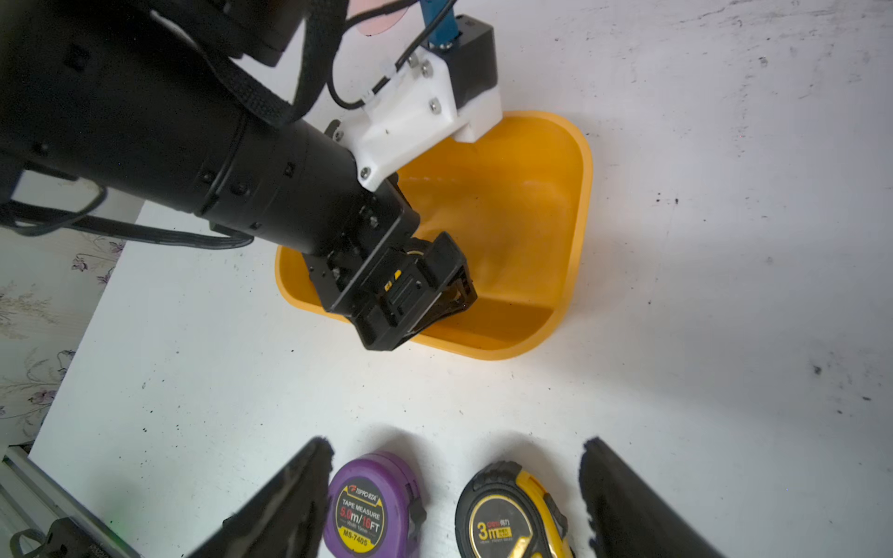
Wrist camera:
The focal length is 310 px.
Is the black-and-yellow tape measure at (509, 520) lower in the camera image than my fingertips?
yes
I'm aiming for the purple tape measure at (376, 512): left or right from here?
left
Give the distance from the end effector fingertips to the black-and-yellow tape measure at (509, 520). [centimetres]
about 12.1 centimetres
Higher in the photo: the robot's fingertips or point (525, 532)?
the robot's fingertips
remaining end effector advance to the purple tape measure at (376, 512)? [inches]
about 2.3 inches
